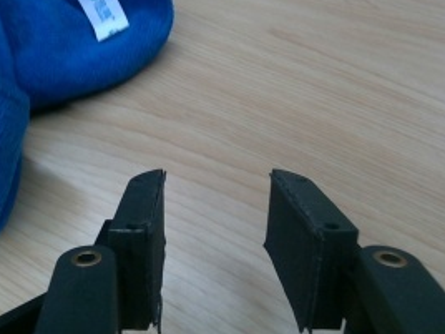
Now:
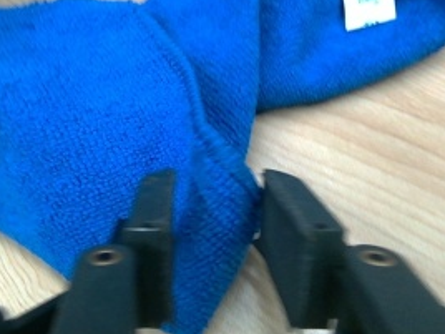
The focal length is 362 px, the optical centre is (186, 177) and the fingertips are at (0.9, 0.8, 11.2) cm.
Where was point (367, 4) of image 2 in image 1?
[108, 20]
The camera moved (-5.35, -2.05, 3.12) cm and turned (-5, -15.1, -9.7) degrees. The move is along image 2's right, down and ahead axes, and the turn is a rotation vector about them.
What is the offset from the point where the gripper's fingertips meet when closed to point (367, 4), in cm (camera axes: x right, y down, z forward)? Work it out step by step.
In image 1: (108, 20)
Lens distortion: small
Corrected for the turn = (108, 20) rotated by (5, 15.1, 9.7) degrees = (234, -20)
Disparity in x = 234 - 367 = -133 px
Pixels from centre = 234 - 186 = 48 px
Depth = (focal length * move right - pixels from centre * move ahead) / disparity = (362 * (-5.35) - 48 * 3.12) / (-133) = (-1936.7 - 149.76) / (-133) = -2086.46 / (-133) = 15.7 cm
Right of the camera: about 8.0 cm
Down from the camera: about -7.6 cm
Offset = (right, down, depth) - fingertips = (8.0, -7.6, 15.7) - (0.9, 0.8, 11.2) = (7.1, -8.4, 4.5) cm
Between the fingers? no
